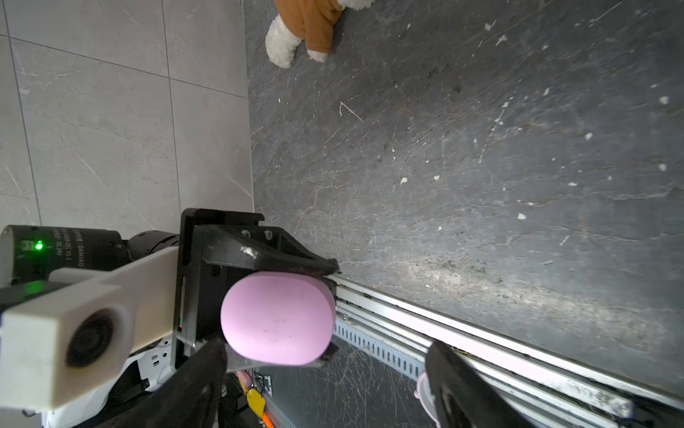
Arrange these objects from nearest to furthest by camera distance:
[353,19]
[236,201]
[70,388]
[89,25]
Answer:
[70,388] → [353,19] → [89,25] → [236,201]

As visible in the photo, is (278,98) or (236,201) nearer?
(278,98)

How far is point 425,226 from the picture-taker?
1.243ft

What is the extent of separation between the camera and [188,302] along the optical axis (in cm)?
14.7

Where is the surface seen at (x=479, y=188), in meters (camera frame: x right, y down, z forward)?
(0.206, -0.033, 0.323)

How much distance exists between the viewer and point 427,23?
0.34 meters

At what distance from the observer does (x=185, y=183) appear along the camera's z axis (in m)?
0.67

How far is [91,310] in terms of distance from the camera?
8.8cm

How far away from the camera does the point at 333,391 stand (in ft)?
1.85

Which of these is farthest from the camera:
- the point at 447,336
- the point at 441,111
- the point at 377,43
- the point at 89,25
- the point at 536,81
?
the point at 89,25

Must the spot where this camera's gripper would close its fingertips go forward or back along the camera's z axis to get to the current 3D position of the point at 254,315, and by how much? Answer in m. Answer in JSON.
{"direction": "forward", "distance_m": 0.028}

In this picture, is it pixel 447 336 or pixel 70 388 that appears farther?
pixel 447 336

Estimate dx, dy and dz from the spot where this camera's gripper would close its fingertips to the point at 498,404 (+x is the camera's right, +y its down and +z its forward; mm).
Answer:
(47, -3, -30)

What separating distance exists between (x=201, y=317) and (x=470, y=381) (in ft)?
0.46

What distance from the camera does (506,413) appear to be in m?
0.06

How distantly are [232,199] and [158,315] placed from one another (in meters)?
0.67

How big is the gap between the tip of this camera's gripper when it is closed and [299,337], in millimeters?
30

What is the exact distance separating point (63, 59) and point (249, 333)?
0.71 meters

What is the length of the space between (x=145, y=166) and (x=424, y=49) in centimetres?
65.7

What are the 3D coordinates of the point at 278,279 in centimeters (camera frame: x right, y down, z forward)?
(-2.6, 3.2, 12.6)

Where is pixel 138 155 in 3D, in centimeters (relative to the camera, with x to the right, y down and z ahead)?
(-46.1, -13.6, 58.6)

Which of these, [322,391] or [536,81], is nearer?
[536,81]

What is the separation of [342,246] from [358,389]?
28.6 cm

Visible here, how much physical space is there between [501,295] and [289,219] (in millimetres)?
454

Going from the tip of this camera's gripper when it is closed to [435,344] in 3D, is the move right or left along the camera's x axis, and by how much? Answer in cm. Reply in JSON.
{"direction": "right", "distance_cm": 4.3}

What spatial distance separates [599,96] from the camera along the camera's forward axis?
0.801 ft

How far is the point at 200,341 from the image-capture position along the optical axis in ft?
0.47
